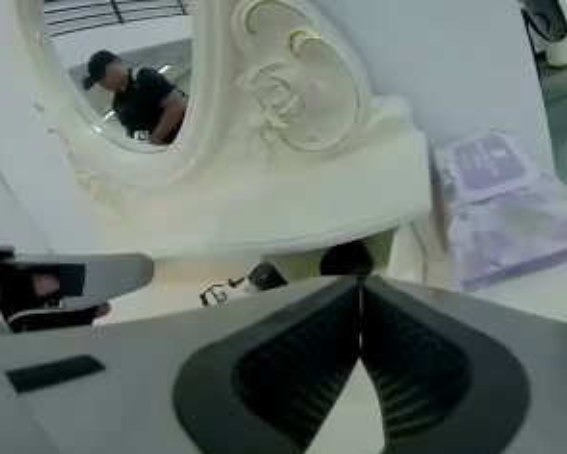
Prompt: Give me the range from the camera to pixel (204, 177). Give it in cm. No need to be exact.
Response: Around 44 centimetres.

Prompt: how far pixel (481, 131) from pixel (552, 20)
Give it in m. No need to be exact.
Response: My estimate is 1.51 metres.

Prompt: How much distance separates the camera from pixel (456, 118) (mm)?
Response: About 271 millimetres.

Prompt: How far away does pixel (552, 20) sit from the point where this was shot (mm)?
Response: Depth: 791 millimetres.

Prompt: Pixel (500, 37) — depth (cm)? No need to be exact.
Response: 20 centimetres or so.

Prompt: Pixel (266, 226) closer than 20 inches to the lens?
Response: Yes

